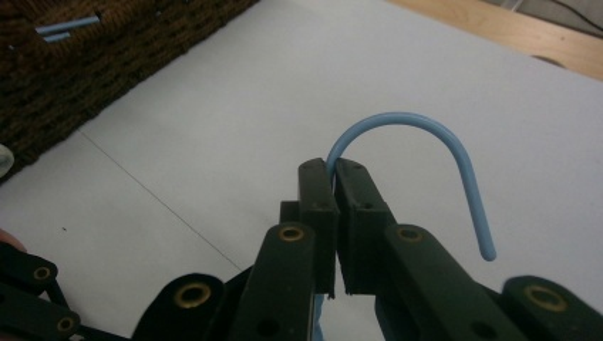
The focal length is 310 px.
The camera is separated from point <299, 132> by 9.5 in.
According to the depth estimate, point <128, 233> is 7.9 in from the camera.
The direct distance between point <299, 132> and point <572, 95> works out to 9.0 in.
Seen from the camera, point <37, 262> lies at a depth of 5.3 in.
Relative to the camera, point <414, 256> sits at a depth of 2.5 in.
